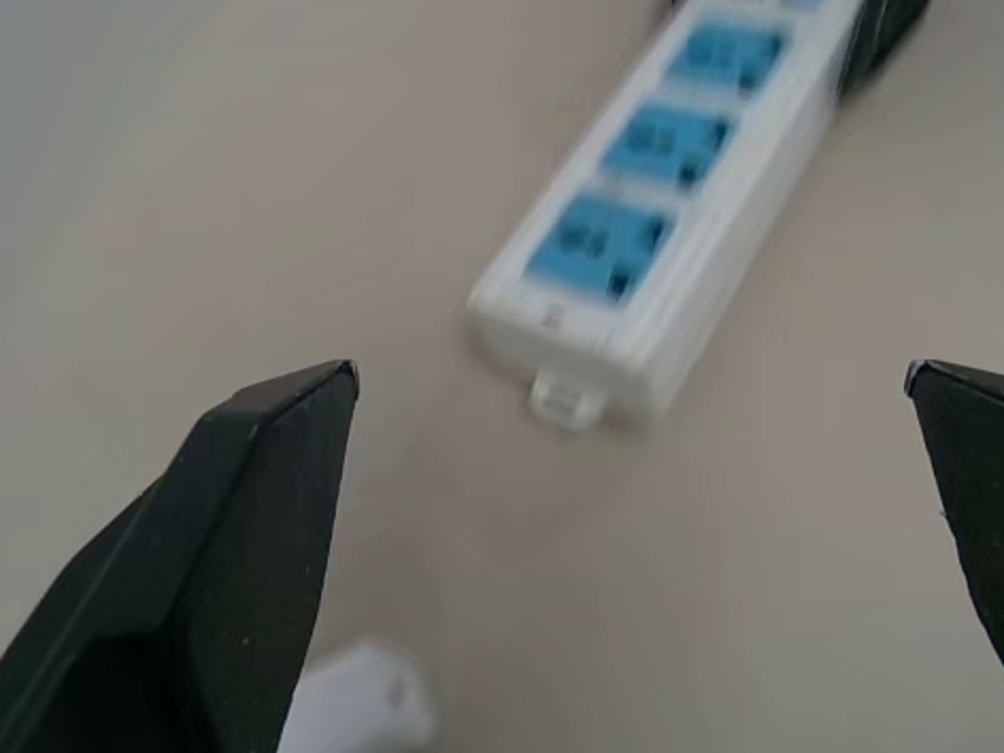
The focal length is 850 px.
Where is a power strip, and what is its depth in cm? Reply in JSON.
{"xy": [615, 281], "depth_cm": 22.0}
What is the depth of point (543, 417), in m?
0.244
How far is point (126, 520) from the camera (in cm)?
6.4
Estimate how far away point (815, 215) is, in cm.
27.6
